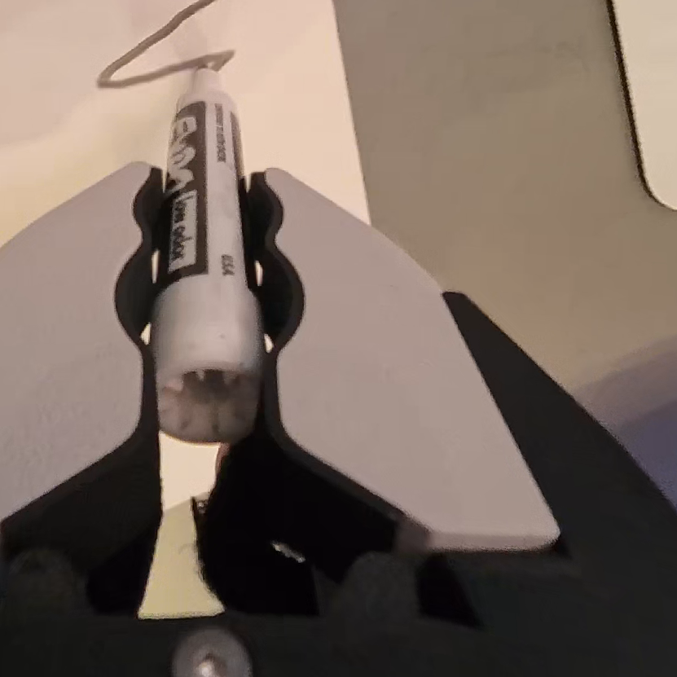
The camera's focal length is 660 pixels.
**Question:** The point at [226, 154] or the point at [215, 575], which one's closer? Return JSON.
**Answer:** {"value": "point at [226, 154]"}

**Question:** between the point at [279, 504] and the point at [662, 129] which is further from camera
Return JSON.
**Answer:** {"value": "point at [662, 129]"}

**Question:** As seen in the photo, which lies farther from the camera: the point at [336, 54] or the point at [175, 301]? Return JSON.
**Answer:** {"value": "point at [336, 54]"}

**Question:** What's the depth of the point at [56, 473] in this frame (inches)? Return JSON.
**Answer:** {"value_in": 2.6}

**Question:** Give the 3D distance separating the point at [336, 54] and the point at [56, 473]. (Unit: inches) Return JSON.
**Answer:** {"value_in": 6.4}

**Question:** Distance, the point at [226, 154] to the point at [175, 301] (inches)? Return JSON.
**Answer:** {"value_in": 1.8}

